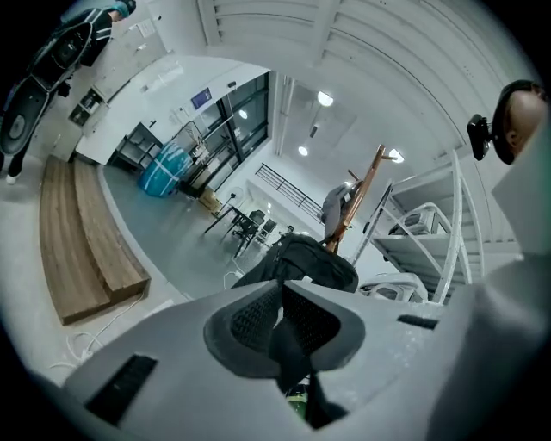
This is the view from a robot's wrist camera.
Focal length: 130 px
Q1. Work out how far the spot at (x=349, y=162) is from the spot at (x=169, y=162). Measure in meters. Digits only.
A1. 5.92

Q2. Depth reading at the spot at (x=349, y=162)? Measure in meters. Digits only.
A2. 4.86

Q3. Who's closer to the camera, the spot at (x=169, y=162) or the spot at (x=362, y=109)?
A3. spot at (x=169, y=162)

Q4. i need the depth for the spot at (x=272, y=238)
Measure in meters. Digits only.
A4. 5.02

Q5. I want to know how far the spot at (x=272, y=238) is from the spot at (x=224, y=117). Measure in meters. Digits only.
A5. 4.38

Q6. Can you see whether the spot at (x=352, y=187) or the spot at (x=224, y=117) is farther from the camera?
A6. spot at (x=224, y=117)

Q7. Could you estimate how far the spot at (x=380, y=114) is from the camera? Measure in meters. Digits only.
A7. 2.55

